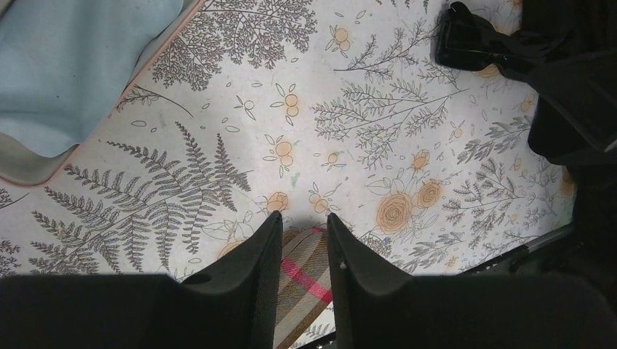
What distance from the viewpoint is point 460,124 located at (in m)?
0.297

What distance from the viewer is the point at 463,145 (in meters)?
0.306

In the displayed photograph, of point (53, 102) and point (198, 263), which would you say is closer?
point (53, 102)

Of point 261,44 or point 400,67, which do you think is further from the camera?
point 400,67

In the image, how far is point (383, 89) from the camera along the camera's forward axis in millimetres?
258

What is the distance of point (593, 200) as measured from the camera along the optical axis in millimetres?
382

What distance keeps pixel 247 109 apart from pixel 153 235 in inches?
4.46

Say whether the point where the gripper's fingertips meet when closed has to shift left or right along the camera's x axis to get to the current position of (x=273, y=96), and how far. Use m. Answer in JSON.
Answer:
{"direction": "left", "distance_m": 0.024}

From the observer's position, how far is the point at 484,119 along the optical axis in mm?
305

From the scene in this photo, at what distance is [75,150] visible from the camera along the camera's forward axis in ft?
0.597

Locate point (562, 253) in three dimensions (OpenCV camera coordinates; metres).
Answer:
(0.329, 0.098, 0.402)

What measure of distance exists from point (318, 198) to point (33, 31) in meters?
0.205

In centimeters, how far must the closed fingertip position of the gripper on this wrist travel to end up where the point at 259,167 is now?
10.0

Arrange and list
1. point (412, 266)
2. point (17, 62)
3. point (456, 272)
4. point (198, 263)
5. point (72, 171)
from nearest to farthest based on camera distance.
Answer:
1. point (17, 62)
2. point (72, 171)
3. point (198, 263)
4. point (412, 266)
5. point (456, 272)

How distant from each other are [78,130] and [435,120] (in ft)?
0.888

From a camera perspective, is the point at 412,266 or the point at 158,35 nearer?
the point at 158,35

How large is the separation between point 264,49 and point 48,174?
0.503 feet

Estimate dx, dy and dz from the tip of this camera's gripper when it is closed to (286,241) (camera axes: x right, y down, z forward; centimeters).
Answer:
(-1.8, 3.5, 11.5)

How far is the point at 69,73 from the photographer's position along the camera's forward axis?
17.3 cm

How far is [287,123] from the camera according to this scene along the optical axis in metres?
0.237

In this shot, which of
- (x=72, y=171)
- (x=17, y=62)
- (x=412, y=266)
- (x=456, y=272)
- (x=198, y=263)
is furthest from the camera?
(x=456, y=272)

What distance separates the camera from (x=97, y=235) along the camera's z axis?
0.692ft

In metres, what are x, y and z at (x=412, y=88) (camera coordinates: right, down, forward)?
(0.088, -0.077, 0.267)

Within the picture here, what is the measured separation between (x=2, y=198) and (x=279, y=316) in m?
0.193

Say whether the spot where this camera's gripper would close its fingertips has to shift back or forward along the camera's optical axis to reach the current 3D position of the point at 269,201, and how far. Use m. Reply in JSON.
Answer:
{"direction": "forward", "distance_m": 0.100}

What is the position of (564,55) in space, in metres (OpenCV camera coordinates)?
(0.250, -0.120, 0.303)

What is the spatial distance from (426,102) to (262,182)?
0.160 meters
